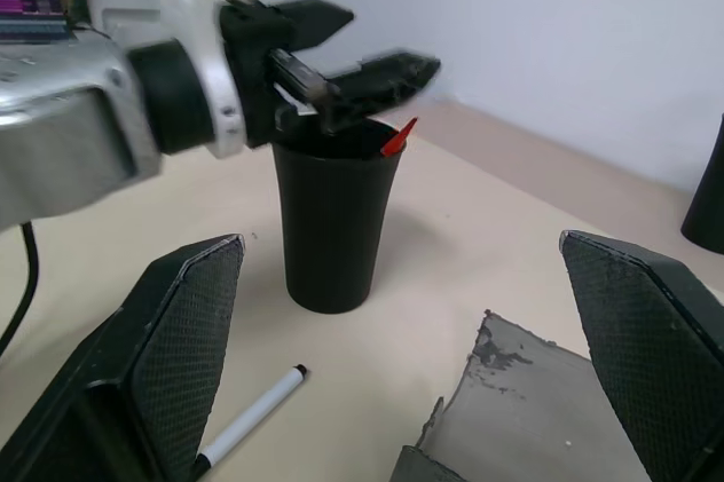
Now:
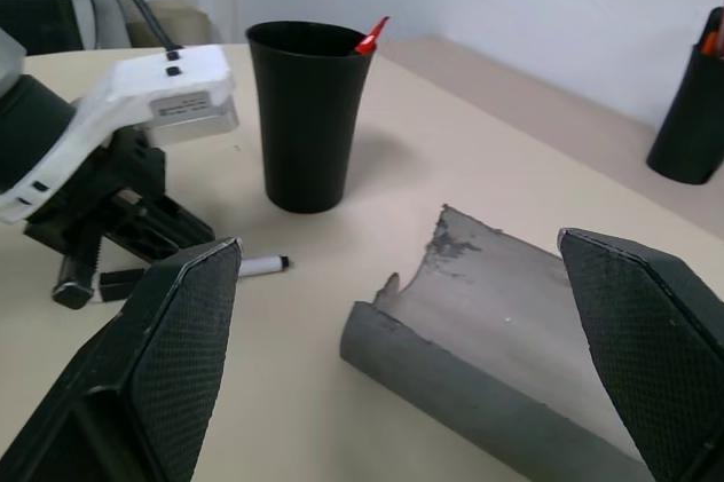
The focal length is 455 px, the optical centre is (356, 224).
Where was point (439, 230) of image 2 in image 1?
[482, 338]
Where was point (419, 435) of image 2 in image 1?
out of view
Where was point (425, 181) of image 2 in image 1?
[456, 268]
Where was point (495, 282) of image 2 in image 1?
[548, 395]
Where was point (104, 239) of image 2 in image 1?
hidden
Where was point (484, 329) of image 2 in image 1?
[543, 460]
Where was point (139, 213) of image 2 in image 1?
hidden
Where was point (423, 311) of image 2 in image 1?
[471, 439]
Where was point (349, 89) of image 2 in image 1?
[378, 188]
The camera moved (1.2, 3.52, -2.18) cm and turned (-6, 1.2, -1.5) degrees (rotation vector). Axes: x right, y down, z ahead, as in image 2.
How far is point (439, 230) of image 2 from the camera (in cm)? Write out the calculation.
Same point in image 1: (482, 338)
Lens distortion: small
With the camera's turn undone = (482, 338) rotated by (6, -1.2, 1.5) degrees = (467, 291)
Disparity in y = 291 - 230 = 61 px
Pixels from centre = 291 - 224 = 67 px
Depth = (focal length · move down - pixels from centre · move ahead) / disparity = (455 · 3.52 - 67 · (-2.18)) / 61 = (1601.6 - (-146.06)) / 61 = 1747.66 / 61 = 28.7 cm
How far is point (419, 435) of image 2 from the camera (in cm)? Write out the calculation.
Same point in image 1: out of view, so can't triangulate
Estimated depth ≈ 19.9 cm
